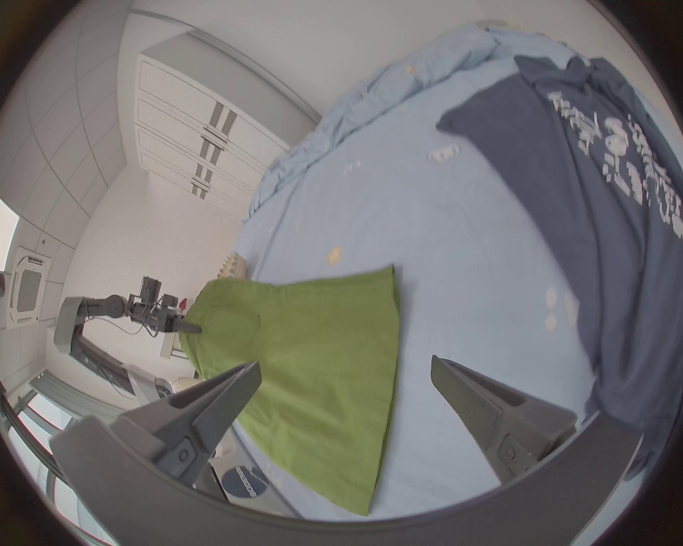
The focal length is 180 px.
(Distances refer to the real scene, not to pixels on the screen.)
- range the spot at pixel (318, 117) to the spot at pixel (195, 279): 315 cm
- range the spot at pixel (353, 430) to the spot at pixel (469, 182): 31 cm
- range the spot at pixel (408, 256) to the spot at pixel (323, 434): 23 cm
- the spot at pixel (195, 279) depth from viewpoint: 276 cm
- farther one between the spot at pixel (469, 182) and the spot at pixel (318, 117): the spot at pixel (318, 117)
